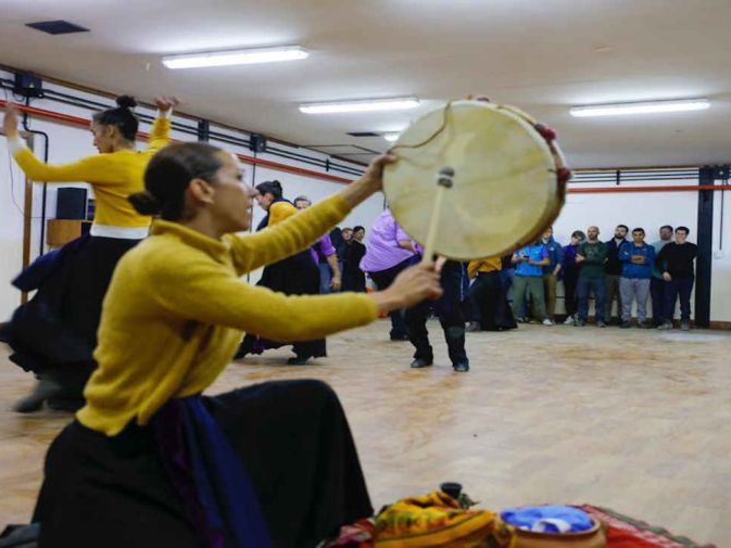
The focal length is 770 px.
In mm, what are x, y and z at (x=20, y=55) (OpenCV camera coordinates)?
(-3529, -2234, 8017)

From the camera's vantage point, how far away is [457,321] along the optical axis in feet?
19.2

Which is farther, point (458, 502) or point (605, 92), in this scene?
point (605, 92)

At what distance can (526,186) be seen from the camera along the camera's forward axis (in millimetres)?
1733

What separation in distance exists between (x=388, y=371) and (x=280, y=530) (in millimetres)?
4046

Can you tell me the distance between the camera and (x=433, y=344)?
830 centimetres

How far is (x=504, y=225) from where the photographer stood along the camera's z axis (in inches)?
68.1

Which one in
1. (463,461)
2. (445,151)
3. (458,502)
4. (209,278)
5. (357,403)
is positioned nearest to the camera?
(209,278)

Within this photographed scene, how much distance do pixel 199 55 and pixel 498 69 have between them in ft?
9.90

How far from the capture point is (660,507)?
2.49 meters

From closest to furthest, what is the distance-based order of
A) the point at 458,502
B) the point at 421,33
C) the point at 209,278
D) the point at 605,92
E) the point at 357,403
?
1. the point at 209,278
2. the point at 458,502
3. the point at 357,403
4. the point at 421,33
5. the point at 605,92

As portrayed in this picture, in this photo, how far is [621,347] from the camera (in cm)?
850

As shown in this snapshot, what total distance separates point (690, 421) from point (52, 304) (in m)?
3.25

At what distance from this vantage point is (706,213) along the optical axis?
13300 mm

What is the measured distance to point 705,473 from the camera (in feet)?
9.69

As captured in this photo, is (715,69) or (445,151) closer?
(445,151)

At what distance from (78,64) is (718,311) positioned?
35.2 feet

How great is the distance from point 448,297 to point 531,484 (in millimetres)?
3065

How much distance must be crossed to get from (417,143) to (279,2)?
4.64 m

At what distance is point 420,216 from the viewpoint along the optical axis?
6.01 feet

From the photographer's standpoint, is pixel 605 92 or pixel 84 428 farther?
pixel 605 92

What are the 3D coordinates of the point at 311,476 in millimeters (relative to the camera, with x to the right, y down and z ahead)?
(-130, 486, 1850)

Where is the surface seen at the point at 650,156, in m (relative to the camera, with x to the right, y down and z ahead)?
(4.79, -1.98, 12.81)
